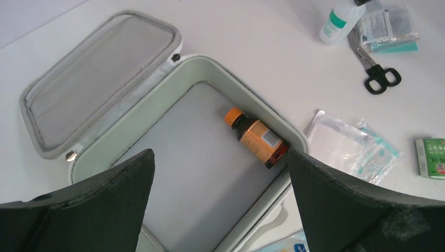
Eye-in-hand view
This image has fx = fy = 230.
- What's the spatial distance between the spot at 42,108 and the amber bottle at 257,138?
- approximately 33.2 cm
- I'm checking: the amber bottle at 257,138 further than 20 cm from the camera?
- yes
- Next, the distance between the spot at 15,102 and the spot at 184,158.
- approximately 32.9 cm
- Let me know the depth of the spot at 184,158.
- approximately 35.6 cm
